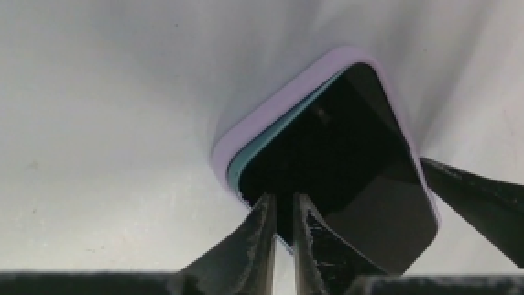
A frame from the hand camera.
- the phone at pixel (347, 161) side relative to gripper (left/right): right
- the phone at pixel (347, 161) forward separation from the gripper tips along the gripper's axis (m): 0.026
